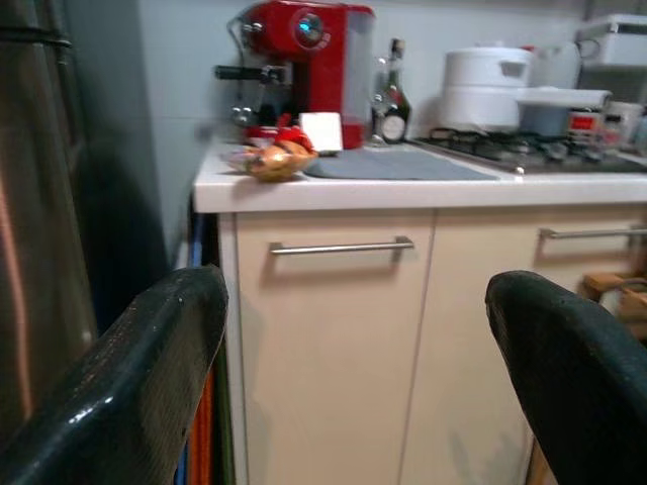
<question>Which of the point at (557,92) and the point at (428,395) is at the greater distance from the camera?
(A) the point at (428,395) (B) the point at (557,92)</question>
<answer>(B) the point at (557,92)</answer>
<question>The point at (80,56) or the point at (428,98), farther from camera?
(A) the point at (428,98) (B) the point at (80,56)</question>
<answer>(A) the point at (428,98)</answer>
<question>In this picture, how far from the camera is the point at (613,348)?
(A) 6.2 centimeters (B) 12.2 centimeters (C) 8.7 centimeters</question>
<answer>(A) 6.2 centimeters</answer>
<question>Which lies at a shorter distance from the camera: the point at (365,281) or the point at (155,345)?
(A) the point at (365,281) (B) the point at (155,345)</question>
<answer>(B) the point at (155,345)</answer>
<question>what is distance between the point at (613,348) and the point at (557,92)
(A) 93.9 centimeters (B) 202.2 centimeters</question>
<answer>(A) 93.9 centimeters</answer>
